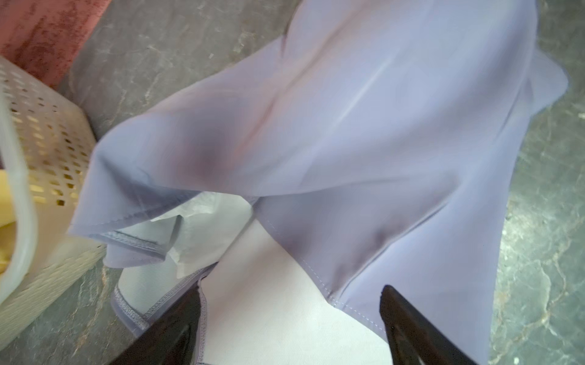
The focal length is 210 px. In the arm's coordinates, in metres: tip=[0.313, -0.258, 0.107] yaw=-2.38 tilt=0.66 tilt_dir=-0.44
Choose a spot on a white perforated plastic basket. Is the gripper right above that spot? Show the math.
White perforated plastic basket: at (47, 142)
Going straight down, the gripper lands at: (320, 255)
Offset right in the picture ≈ -0.258 m
Offset up in the picture ≈ 0.102 m
Picture right, in the arm's axes = (cos(yaw), sin(yaw)) = (cos(-2.38), sin(-2.38)) = (-0.724, -0.690)
Picture up, in the arm's axes = (-sin(yaw), cos(yaw)) = (0.690, -0.724)
Move = offset right × picture right + offset up × picture up = -0.258 × (-0.724, -0.690) + 0.102 × (0.690, -0.724) = (0.257, 0.104) m
New position = tip + move = (0.313, -0.258) + (0.257, 0.104) = (0.570, -0.154) m
Distance to move = √(0.257² + 0.104²) = 0.277 m
Lined up (within 0.02 m)? 0.277 ≥ 0.02, so no
